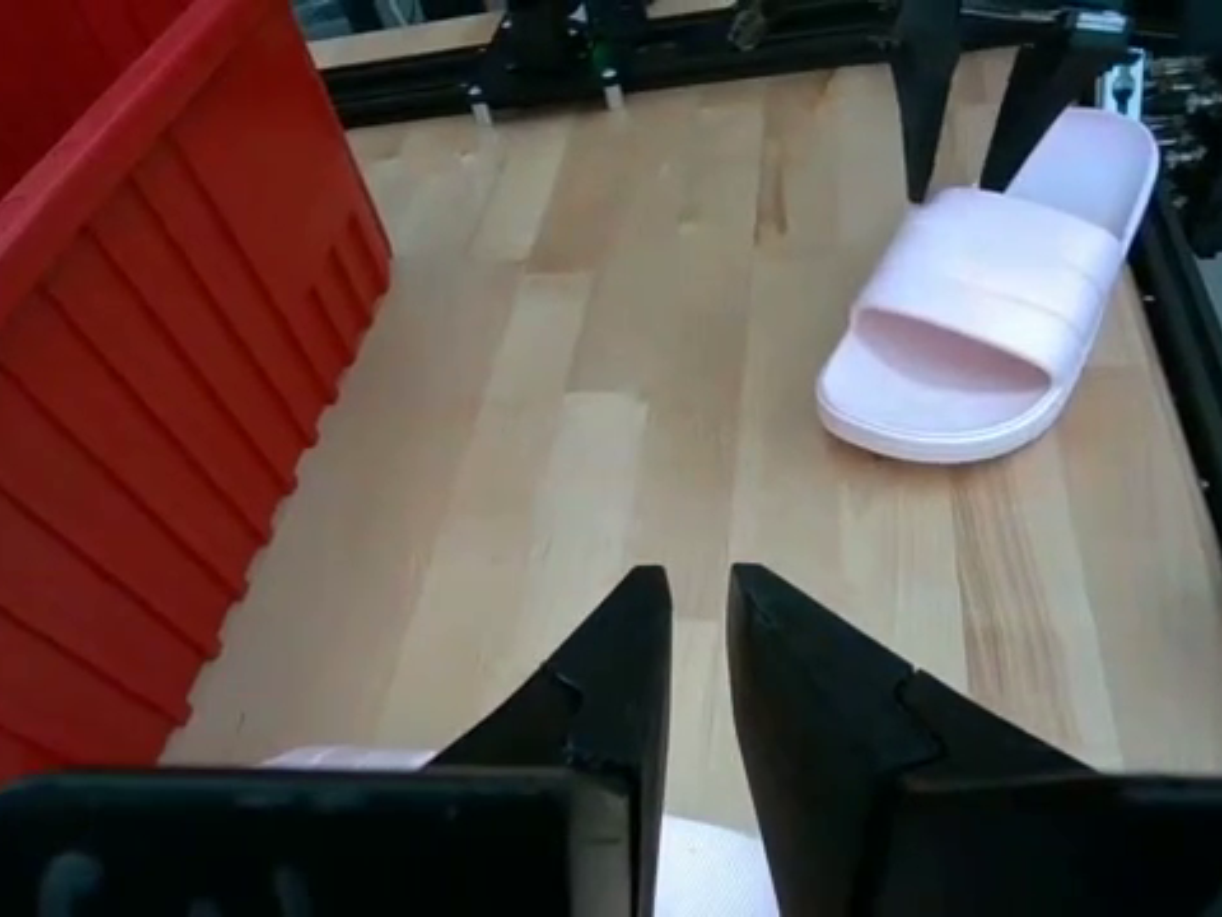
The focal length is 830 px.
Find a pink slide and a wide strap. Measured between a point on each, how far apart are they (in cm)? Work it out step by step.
Pink slide: at (976, 317), depth ~ 34.6 cm
Wide strap: at (996, 268), depth ~ 35.1 cm
Difference in the image plane ~ 2.4 cm
Depth difference = 35.1 - 34.6 = 0.5 cm
Distance = sqrt(difference in the image plane**2 + depth difference**2) = sqrt(2.4**2 + 0.5**2) = 2.5 cm
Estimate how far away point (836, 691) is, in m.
0.07
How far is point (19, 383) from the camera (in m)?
0.28
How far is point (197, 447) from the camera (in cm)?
37.7
